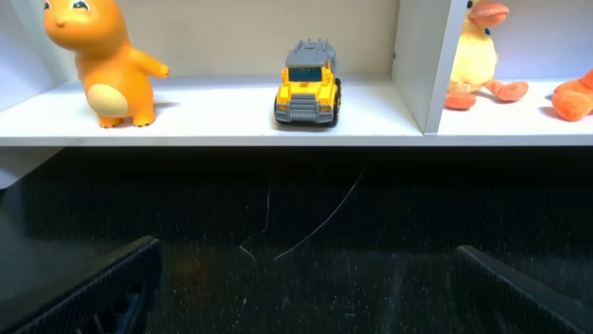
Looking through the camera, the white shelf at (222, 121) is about thirty-four centimetres away.
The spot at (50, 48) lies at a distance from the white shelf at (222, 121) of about thirty-six centimetres.
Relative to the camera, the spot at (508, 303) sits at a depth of seven centimetres.
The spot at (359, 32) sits forty-one centimetres from the camera.
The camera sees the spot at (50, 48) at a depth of forty-seven centimetres.
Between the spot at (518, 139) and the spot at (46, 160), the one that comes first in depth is the spot at (518, 139).
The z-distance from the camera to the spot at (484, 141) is twenty-eight centimetres.
